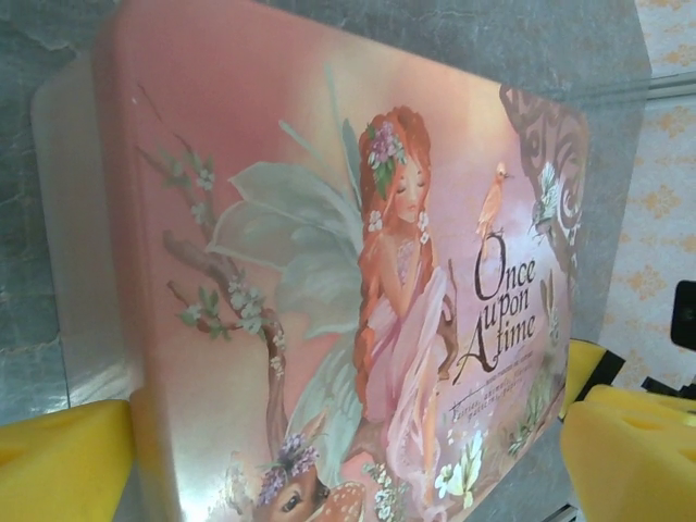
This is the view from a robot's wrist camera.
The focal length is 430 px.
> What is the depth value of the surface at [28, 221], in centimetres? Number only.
13.0
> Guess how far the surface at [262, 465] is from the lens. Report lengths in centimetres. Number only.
9.8
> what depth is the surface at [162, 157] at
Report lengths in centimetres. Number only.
7.7
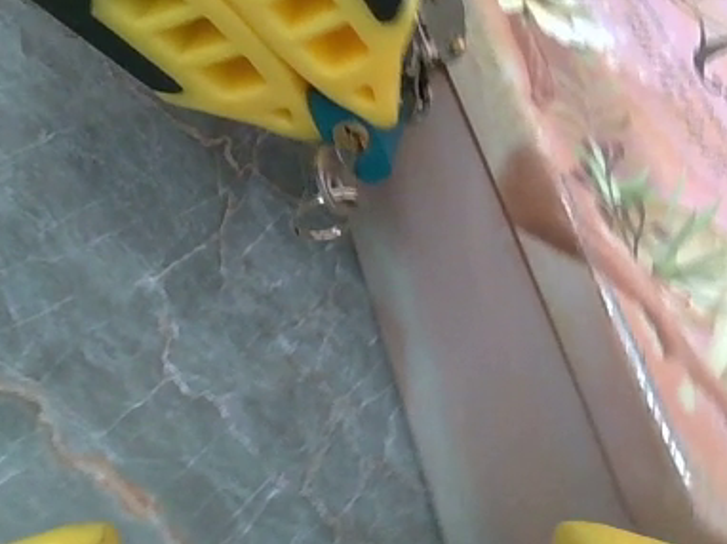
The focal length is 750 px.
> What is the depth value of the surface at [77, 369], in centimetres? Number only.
17.7
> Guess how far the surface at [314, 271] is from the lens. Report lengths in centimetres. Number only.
21.7
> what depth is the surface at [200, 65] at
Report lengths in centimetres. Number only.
13.2
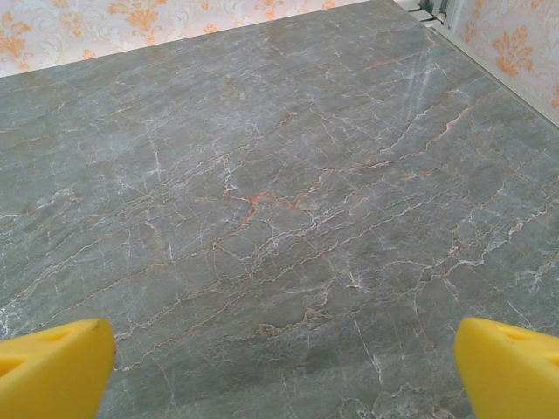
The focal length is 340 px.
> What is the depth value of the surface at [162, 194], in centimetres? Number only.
22.9
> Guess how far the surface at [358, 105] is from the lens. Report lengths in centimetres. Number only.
27.0
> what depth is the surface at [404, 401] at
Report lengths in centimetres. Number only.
14.0
